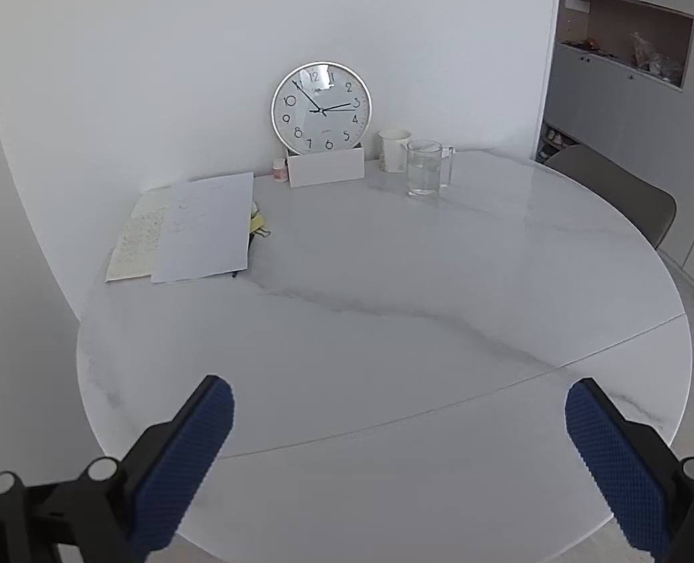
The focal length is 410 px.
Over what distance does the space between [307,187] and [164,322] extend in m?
0.513

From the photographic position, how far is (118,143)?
0.933 m

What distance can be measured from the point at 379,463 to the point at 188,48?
97.4cm

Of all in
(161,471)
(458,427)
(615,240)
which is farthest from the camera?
(615,240)

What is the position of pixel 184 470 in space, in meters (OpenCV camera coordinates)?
(-0.040, 0.045, 0.086)

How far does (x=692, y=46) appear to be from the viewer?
4.218 ft

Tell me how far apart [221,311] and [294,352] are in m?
0.165

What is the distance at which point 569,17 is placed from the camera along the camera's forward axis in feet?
7.338

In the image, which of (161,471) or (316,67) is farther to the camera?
(316,67)

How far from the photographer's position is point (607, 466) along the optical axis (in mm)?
78

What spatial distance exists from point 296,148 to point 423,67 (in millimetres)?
412

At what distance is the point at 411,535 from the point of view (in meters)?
0.396

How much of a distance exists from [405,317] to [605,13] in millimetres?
2851

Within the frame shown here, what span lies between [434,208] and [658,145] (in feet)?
6.118

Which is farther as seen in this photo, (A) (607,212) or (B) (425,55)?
(B) (425,55)

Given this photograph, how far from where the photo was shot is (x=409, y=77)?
102.2 cm

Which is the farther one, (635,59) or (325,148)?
(635,59)

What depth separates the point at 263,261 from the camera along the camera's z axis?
0.797m

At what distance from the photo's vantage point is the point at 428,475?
45.2 centimetres

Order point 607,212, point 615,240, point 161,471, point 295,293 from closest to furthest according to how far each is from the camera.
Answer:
point 161,471, point 295,293, point 615,240, point 607,212

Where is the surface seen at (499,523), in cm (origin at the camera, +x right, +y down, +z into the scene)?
(16.6, 28.1, 39.2)

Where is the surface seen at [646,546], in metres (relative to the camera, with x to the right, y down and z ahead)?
(0.060, 0.057, 0.056)

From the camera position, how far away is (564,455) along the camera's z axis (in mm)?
445
